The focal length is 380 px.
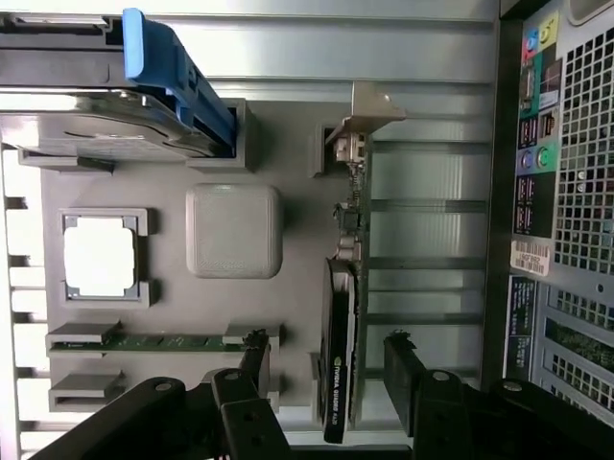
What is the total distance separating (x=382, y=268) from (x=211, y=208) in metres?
0.173

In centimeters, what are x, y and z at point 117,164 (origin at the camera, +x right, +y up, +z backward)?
(-12.3, 4.6, -24.5)

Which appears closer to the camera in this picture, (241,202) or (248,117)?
(241,202)

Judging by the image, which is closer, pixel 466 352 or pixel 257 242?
pixel 257 242

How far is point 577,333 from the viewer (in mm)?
210

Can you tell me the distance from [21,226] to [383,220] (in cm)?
24.8

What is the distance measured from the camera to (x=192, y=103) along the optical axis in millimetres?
126

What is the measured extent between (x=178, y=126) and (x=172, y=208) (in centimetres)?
12.4

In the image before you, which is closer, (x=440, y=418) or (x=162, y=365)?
(x=440, y=418)

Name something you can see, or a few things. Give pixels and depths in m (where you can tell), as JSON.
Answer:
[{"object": "gpu", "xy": [341, 334], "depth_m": 0.182}, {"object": "blue bracket", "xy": [173, 72], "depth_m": 0.101}, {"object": "green memory stick", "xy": [163, 339], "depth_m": 0.244}, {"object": "processor chip", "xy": [100, 256], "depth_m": 0.234}, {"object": "grey parts tray", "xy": [288, 191]}]

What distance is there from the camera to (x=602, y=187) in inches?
6.75

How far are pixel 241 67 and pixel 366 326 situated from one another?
0.638 feet

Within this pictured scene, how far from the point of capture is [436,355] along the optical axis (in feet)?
0.870

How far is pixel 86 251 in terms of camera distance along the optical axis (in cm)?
23.4

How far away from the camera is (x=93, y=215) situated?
23.5 centimetres

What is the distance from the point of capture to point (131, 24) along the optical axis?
0.088m

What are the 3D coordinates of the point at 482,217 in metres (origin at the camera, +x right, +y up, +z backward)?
(0.120, 0.012, -0.256)

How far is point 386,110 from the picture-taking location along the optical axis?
0.129 metres
